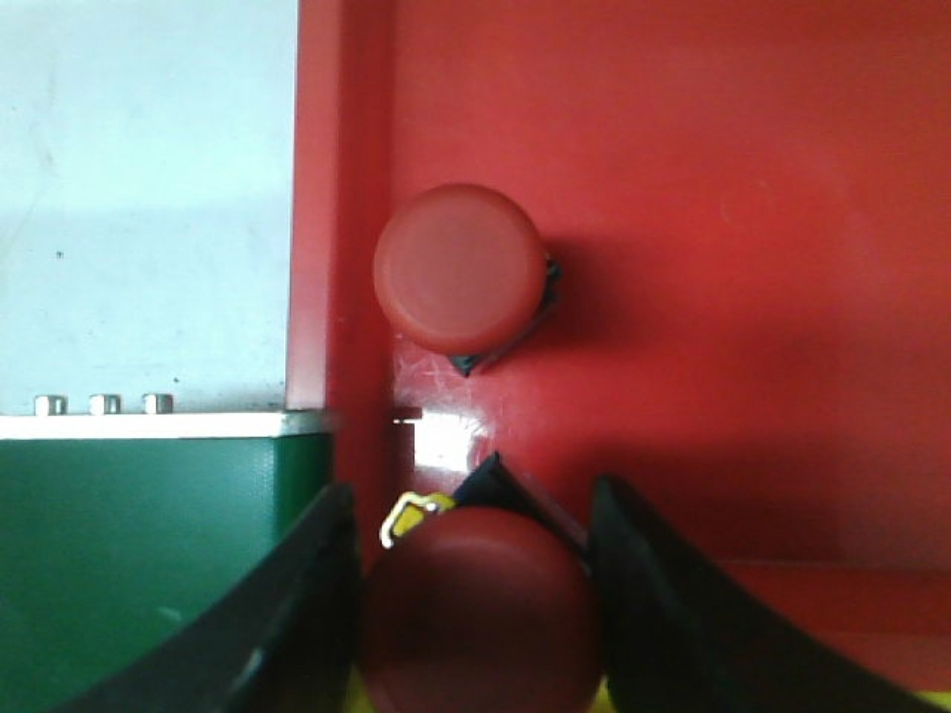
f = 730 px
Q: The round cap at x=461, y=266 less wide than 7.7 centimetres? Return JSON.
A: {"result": true}
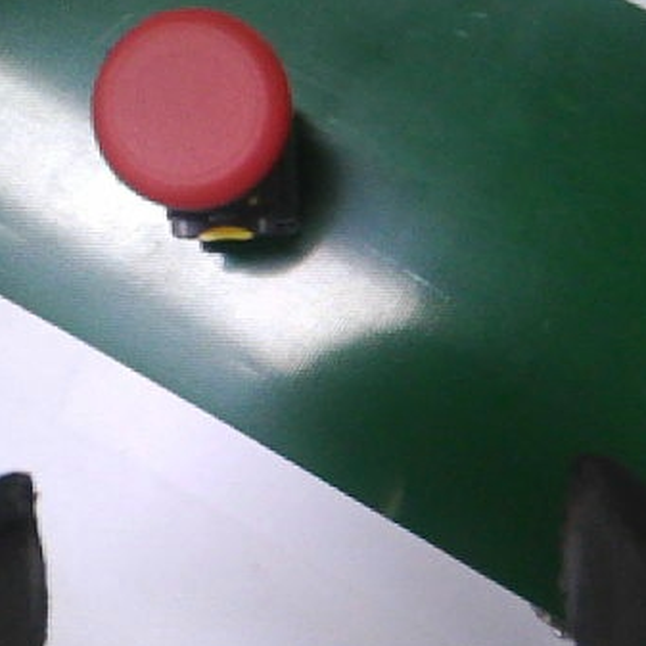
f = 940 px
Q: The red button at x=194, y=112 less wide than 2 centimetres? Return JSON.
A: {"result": false}
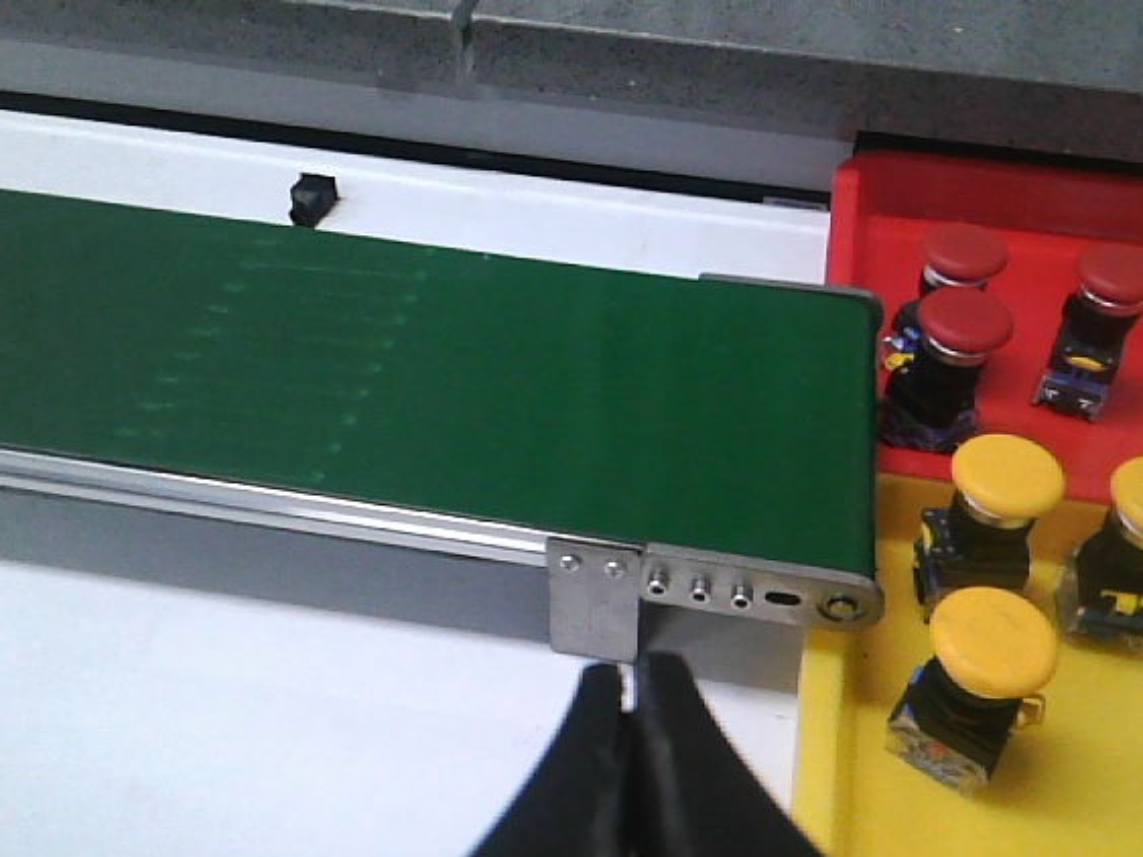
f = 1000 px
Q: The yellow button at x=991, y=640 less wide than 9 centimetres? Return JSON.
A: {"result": true}
